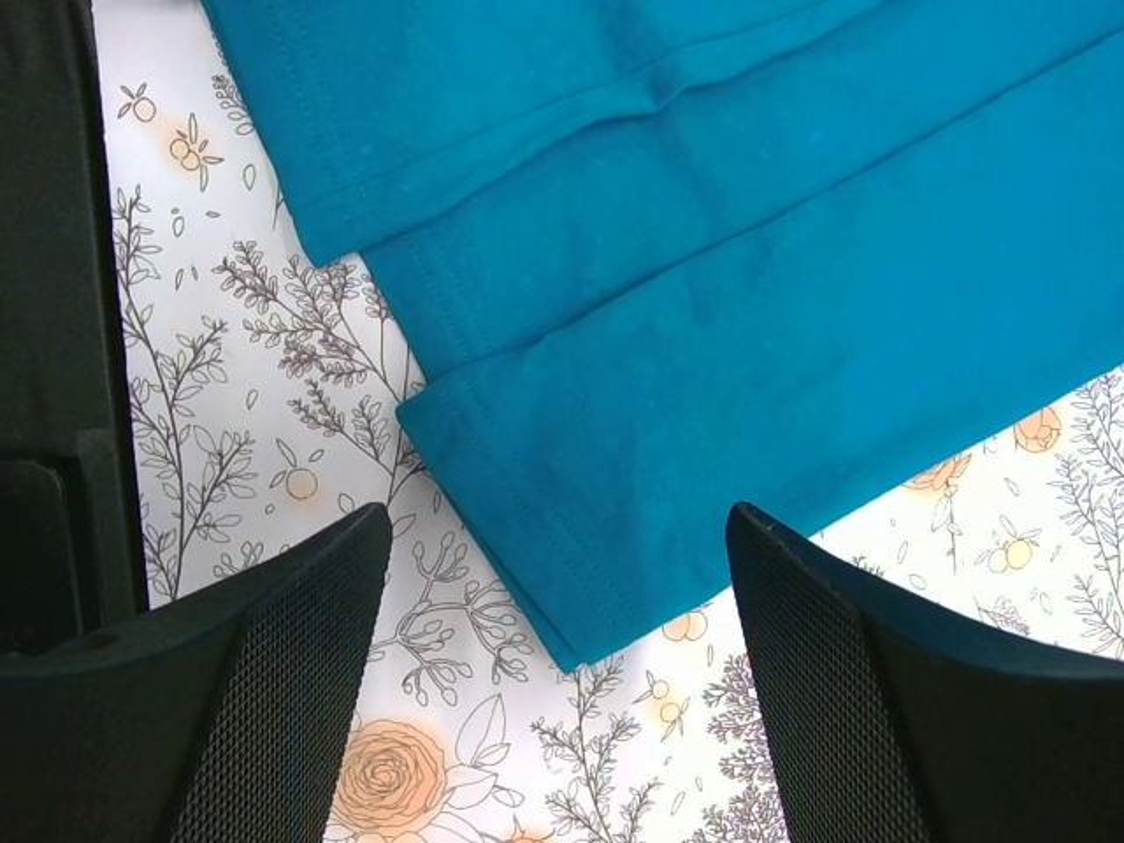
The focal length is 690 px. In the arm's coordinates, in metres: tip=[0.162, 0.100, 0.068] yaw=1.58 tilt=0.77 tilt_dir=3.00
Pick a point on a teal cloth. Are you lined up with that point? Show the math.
Teal cloth: pixel (766, 267)
Where the gripper would land if lowered straight down: (532, 474)
Gap right in the image ≈ 0.070 m
Gap up in the image ≈ 0.060 m
Image right, in the arm's axes = (cos(yaw), sin(yaw)) = (cos(1.58), sin(1.58)) = (-0.009, 1.000)
Image up, in the arm's axes = (-sin(yaw), cos(yaw)) = (-1.000, -0.009)
Move = gap right · image right + gap up · image up = 0.070 · (-0.009, 1.000) + 0.060 · (-1.000, -0.009) = (-0.061, 0.069) m
New position = tip + move = (0.162, 0.100) + (-0.061, 0.069) = (0.101, 0.169) m
Distance to move = √((-0.061)² + 0.069²) = 0.092 m
Lined up (within 0.02 m)? 0.092 ≥ 0.02, so no
